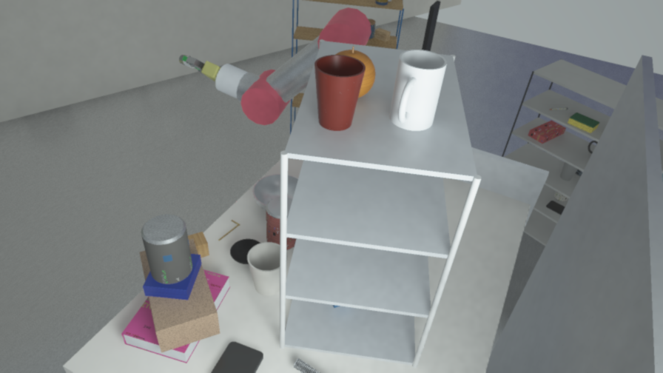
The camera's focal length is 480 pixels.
**From the camera, how far is the cup at <266, 262>? A rough figure will do. Don't use digits.**
One hundred four centimetres.

**Looking at this photo, is the bowl at <242, 250> farther from the camera than the can at <167, 249>? Answer yes or no.**
Yes.

**does the spot at pixel <210, 234> sit further than 80 centimetres away from the lens
Answer yes or no.**
Yes.

**Estimate the distance that separates the cup at <266, 262> and the can at <167, 249>. A rough figure will do. Don't use digits.**
Twenty-seven centimetres.

**How far would I have to move to get from the spot at pixel <337, 310> to the bowl at <242, 250> in a straight line? A rough figure will do. Don't use digits.**
Twenty-seven centimetres.

**Give me the depth of the spot at pixel <229, 321>. A rough figure will do. Don't use digits.**
Ninety-six centimetres.

